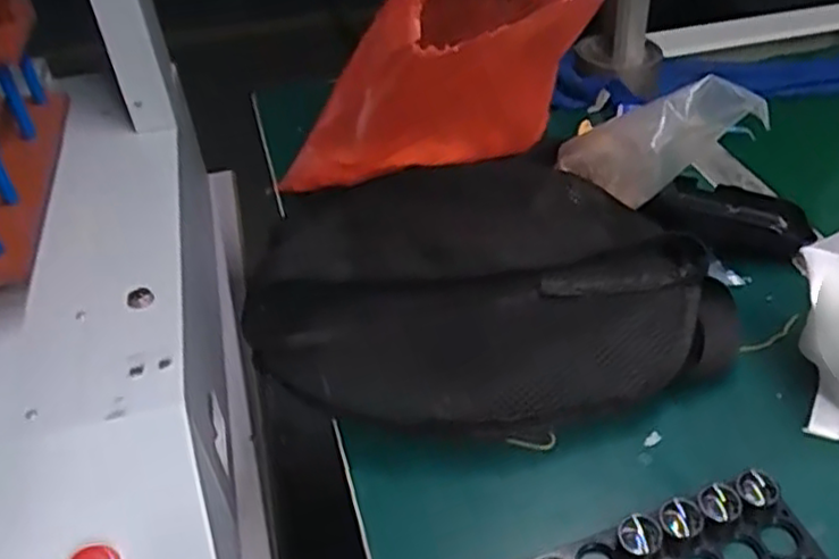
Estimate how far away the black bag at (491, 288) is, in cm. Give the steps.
Endpoints: (249, 344), (707, 249)
Actual size ≈ 31.2 cm
Apparent size = √((707 − 249)² + (344 − 249)²) = 468 px
Focal length ≈ 780 px
Distance = focal length × actual size ÷ apparent size = 780 × 31.2 ÷ 468 = 52.0 cm
